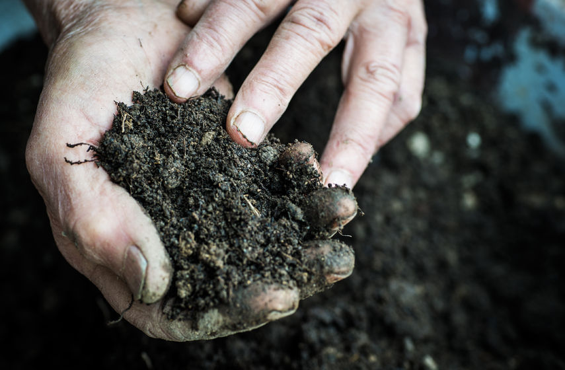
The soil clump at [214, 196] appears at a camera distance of 19.2 centimetres.
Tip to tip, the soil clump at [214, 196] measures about 9.5 centimetres.
